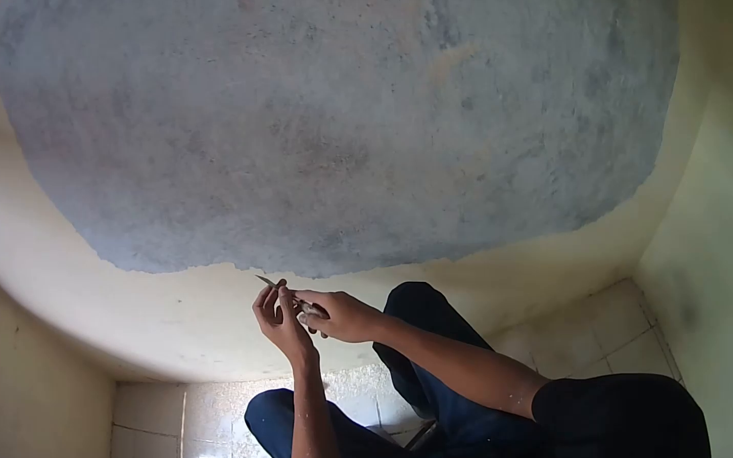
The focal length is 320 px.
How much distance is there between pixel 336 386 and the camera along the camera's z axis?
43.69 inches

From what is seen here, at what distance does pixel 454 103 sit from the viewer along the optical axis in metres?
0.440

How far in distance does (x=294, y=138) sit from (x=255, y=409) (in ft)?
1.580

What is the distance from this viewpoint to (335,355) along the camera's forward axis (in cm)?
110.8

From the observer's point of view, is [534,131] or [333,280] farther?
[333,280]

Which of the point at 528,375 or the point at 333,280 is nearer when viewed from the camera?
the point at 528,375

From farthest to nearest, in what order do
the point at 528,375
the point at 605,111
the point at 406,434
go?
the point at 406,434
the point at 605,111
the point at 528,375

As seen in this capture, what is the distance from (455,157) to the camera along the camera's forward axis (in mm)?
514

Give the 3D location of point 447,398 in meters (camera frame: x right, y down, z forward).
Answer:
(0.133, 0.277, 0.451)

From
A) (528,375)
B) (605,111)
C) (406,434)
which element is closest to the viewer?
(528,375)

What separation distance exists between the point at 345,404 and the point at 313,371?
0.711m

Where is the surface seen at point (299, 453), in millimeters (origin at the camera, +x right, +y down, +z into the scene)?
(-100, 352, 391)

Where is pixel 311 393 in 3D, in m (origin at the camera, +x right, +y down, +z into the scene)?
(-0.086, 0.267, 0.456)

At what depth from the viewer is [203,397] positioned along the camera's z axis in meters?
1.117

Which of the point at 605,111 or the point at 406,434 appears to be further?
the point at 406,434

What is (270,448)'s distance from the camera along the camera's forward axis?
0.447 metres

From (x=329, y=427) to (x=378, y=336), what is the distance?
7.10 inches

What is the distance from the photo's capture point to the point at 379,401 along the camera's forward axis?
1031 millimetres

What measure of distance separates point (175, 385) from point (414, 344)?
1.384 metres

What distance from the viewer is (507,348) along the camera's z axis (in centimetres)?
105.7

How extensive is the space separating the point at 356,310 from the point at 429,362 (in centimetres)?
13.5

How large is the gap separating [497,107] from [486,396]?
445 millimetres

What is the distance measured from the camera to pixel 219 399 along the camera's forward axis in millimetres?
1113
